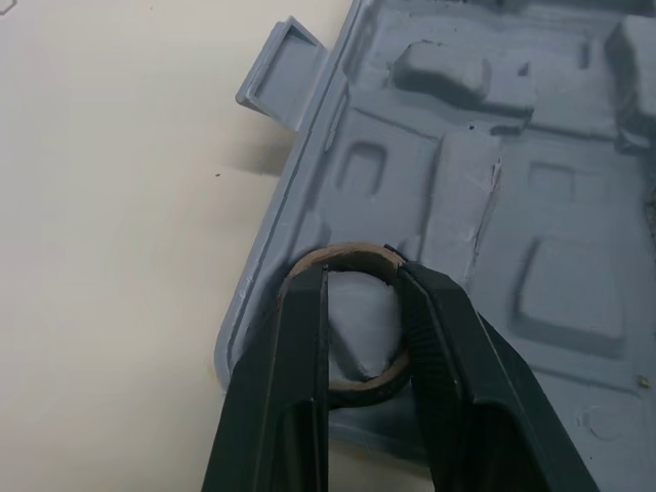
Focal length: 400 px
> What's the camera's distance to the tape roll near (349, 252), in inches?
4.0 in
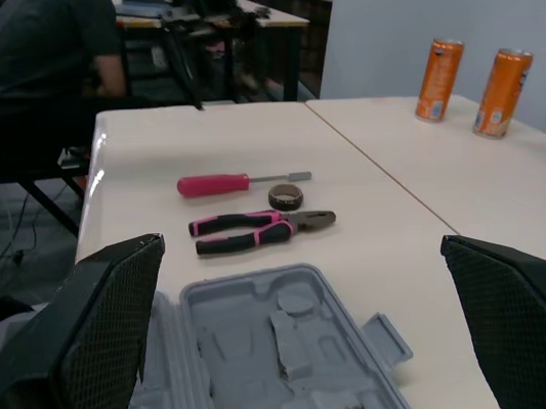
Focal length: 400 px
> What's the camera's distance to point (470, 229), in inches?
17.0 in
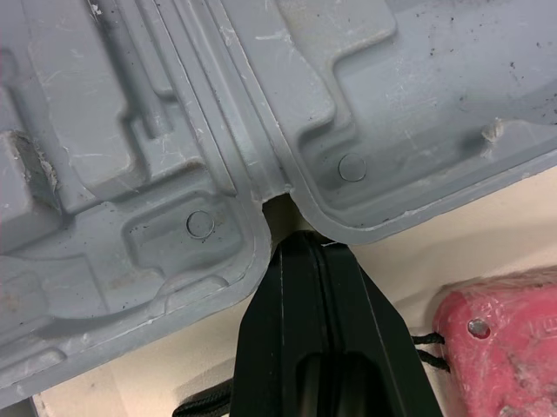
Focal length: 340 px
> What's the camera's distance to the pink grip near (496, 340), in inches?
3.6 in
